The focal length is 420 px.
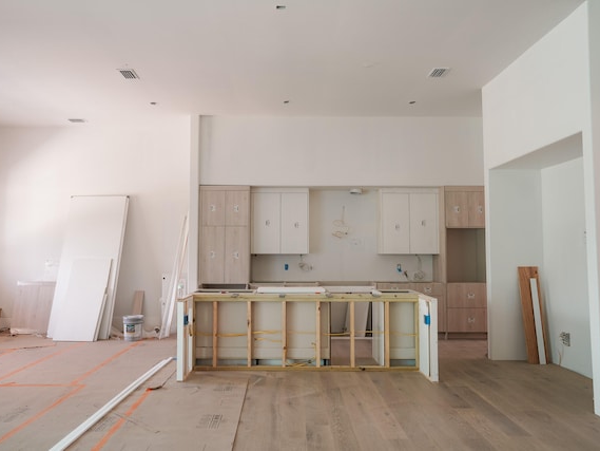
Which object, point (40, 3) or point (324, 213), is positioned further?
point (324, 213)

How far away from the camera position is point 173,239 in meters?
7.00

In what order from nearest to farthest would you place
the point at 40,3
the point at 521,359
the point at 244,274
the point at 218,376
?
the point at 40,3
the point at 218,376
the point at 521,359
the point at 244,274

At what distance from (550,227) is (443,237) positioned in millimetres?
1615

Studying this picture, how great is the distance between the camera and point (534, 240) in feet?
17.8

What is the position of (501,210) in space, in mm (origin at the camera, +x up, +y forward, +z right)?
(189, 5400, 2581)

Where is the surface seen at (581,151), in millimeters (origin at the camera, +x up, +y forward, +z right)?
(785, 4500, 2992)

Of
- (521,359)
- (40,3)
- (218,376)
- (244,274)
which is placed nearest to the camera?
(40,3)

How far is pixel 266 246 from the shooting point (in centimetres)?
673

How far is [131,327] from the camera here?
6.19 m

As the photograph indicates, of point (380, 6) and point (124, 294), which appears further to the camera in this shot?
point (124, 294)

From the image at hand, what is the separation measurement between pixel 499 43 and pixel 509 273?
274cm

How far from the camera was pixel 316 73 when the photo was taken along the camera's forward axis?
5.05 m

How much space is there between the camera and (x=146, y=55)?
4.51 meters

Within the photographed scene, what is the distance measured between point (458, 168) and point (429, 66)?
7.59 feet

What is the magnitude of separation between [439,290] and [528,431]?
3.42 metres

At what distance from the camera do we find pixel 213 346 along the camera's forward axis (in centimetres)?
469

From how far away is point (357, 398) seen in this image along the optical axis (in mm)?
3797

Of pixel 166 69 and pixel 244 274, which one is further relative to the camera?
pixel 244 274

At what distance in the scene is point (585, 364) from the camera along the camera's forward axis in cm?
461

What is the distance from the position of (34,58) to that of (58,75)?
1.47 ft

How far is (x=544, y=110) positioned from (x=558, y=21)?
813 mm

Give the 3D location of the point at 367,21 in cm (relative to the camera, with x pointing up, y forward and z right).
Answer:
(191, 392, 63)
